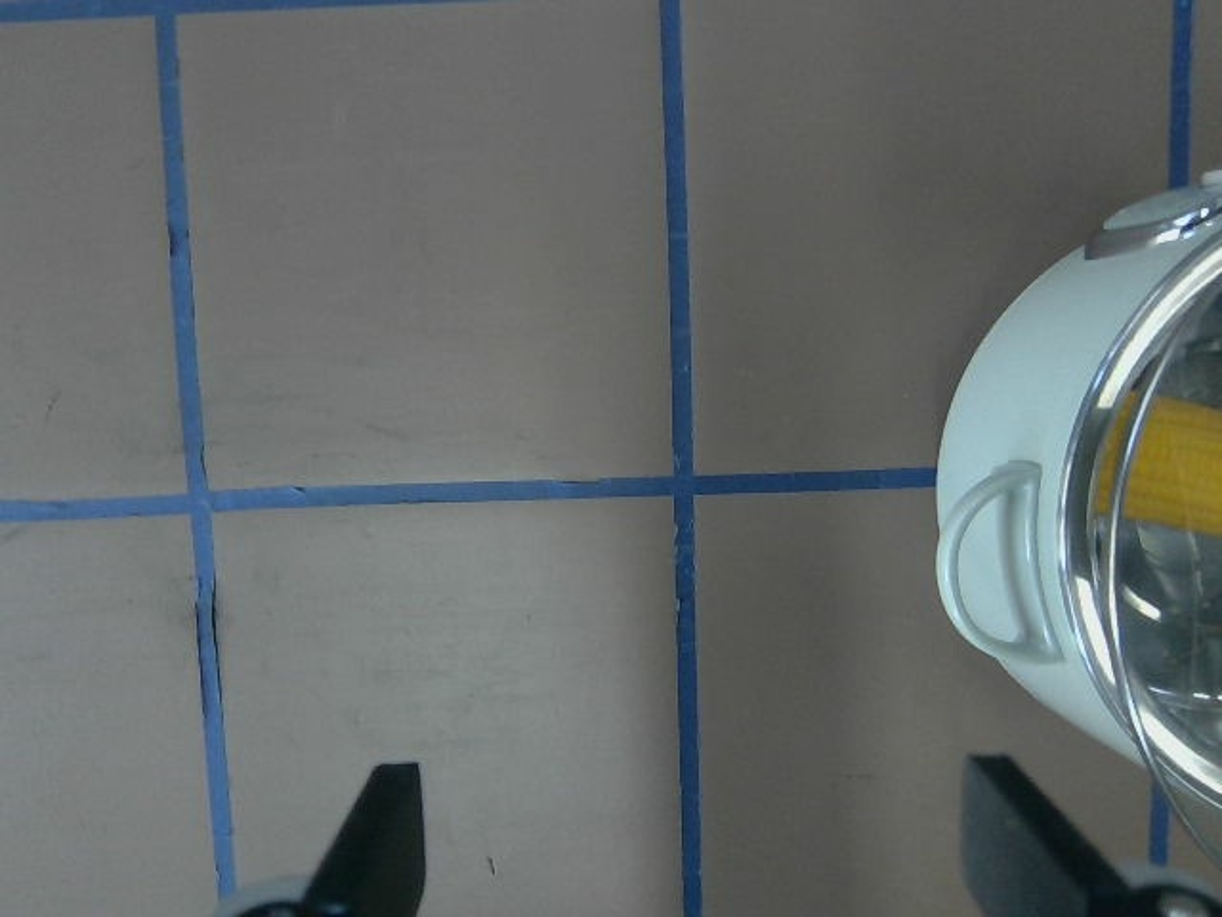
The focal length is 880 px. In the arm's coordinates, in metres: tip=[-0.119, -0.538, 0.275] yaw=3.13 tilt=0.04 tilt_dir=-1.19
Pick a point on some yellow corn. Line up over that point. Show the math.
Yellow corn: at (1173, 491)
Spot straight below the gripper: (649, 538)
Offset right in the picture ~ 0.205 m
Offset up in the picture ~ 0.029 m
Picture right, in the arm's axes = (cos(yaw), sin(yaw)) = (cos(3.13), sin(3.13)) = (-1.000, 0.012)
Picture up, in the arm's axes = (-sin(yaw), cos(yaw)) = (-0.012, -1.000)
Move = offset right * picture right + offset up * picture up = 0.205 * (-1.000, 0.012) + 0.029 * (-0.012, -1.000) = (-0.205, -0.027) m
Goal = tip + move = (-0.119, -0.538) + (-0.205, -0.027) = (-0.324, -0.565) m
Distance to move = sqrt((-0.205)**2 + (-0.027)**2) = 0.207 m
Already lined up (within 0.02 m)? 0.207 >= 0.02, so no
